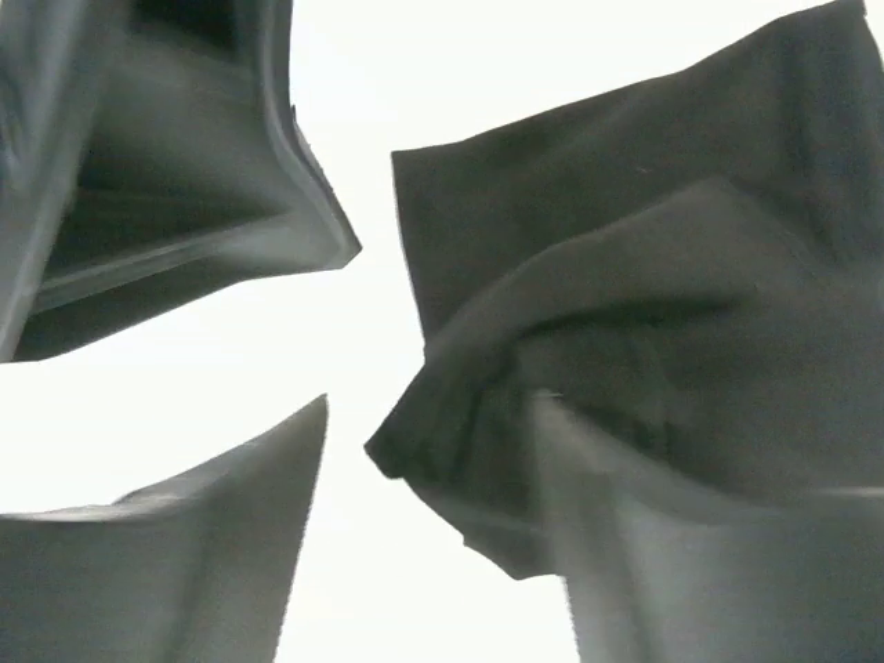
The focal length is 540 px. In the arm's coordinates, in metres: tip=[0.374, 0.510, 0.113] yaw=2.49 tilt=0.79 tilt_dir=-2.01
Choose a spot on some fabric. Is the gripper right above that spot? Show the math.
Fabric: at (652, 252)
Spot straight below the gripper: (482, 355)
Gap right in the picture ≈ 0.065 m
Gap up in the picture ≈ 0.042 m
Picture right, in the arm's axes = (cos(yaw), sin(yaw)) = (cos(2.49), sin(2.49)) = (-0.795, 0.606)
Picture up, in the arm's axes = (-sin(yaw), cos(yaw)) = (-0.606, -0.795)
Move = gap right * picture right + gap up * picture up = 0.065 * (-0.795, 0.606) + 0.042 * (-0.606, -0.795) = (-0.077, 0.006) m
New position = tip + move = (0.374, 0.510) + (-0.077, 0.006) = (0.297, 0.516) m
Length of the move = sqrt((-0.077)^2 + 0.006^2) = 0.077 m
Lined up (within 0.02 m)? 0.077 >= 0.02, so no
